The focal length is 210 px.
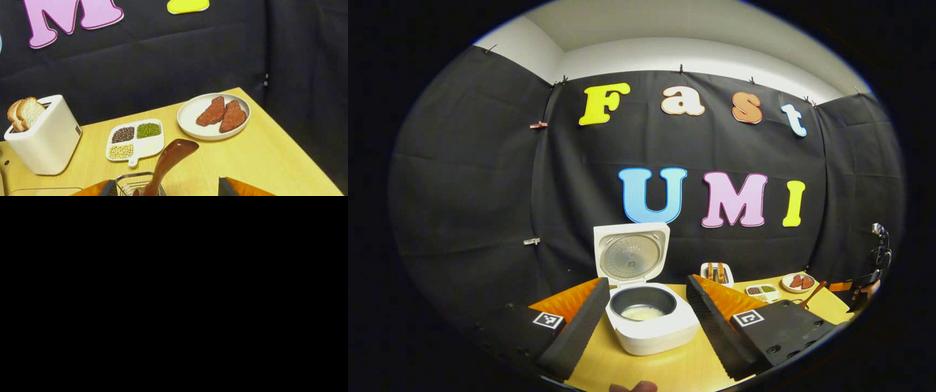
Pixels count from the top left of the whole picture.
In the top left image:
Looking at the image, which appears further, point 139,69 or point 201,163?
point 139,69

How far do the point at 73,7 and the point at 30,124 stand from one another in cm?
44.2

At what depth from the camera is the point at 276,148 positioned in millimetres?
398

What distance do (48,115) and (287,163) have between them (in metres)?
0.57

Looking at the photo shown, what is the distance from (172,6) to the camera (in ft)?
2.12

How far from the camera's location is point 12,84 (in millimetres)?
609

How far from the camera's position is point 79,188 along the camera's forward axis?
1.306 feet

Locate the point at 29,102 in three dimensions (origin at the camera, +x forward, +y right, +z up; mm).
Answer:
(435, -373, -16)

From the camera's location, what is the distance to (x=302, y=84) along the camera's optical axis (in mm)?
709

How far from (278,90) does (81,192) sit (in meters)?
0.91

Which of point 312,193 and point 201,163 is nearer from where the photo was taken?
point 312,193

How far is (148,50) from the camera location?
2.294 feet

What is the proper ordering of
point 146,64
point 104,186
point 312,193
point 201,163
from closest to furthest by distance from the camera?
1. point 104,186
2. point 312,193
3. point 201,163
4. point 146,64

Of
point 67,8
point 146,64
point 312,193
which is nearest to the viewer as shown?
point 312,193

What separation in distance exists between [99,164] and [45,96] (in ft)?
1.36

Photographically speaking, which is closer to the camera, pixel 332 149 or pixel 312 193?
pixel 312 193

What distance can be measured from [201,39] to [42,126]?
0.61 m

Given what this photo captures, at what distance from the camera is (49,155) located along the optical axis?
41.9 cm

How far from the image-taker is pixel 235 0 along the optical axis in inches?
27.10

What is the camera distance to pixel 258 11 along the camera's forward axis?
2.395ft

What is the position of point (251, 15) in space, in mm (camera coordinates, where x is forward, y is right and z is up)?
(731, 318, 374)

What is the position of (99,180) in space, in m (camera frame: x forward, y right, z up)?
(0.415, -0.168, -0.217)

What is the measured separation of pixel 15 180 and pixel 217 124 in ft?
2.05
